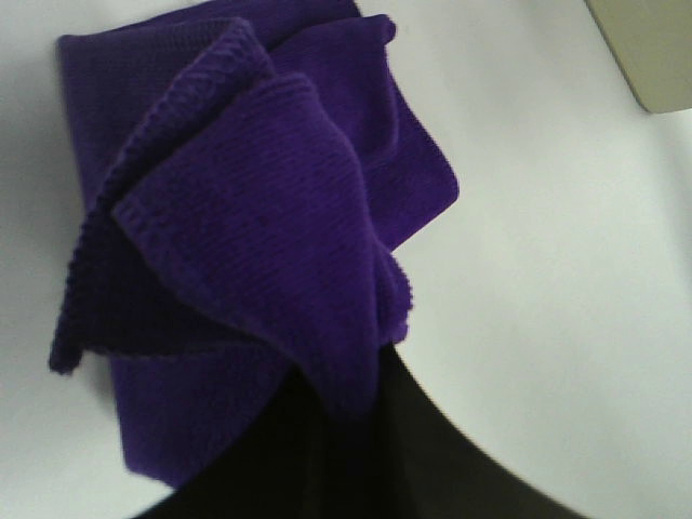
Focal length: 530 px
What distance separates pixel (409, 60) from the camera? I'd say 302 millimetres.
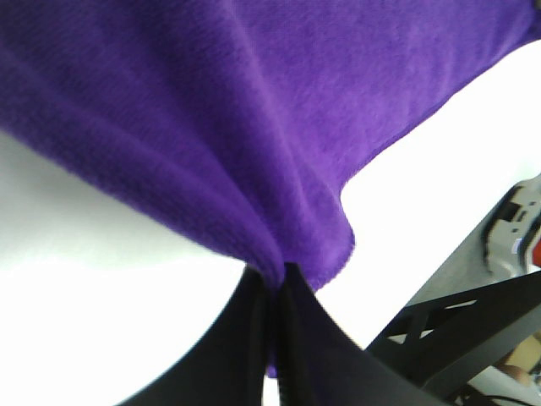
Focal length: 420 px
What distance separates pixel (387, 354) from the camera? I'd say 402 millimetres.
